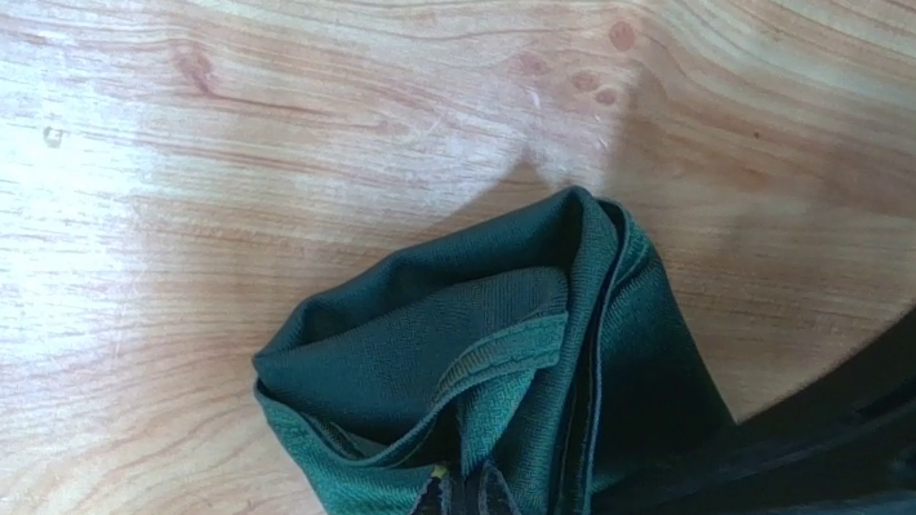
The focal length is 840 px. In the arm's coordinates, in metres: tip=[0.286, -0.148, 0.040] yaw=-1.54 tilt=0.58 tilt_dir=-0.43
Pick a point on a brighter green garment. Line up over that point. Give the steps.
Brighter green garment: at (502, 346)
Where the gripper would land: (424, 419)
Gap right in the image ≈ 0.004 m
Gap up in the image ≈ 0.028 m
Image right, in the arm's axes = (cos(yaw), sin(yaw)) = (cos(-1.54), sin(-1.54)) = (0.031, -1.000)
Image up, in the arm's axes = (-sin(yaw), cos(yaw)) = (1.000, 0.031)
Move = gap right × image right + gap up × image up = 0.004 × (0.031, -1.000) + 0.028 × (1.000, 0.031) = (0.028, -0.003) m
Goal = tip + move = (0.286, -0.148) + (0.028, -0.003) = (0.314, -0.151) m
Length of the move = √(0.028² + (-0.003)²) = 0.028 m
Lined up before the move (within 0.02 m)? 0.028 ≥ 0.02, so no
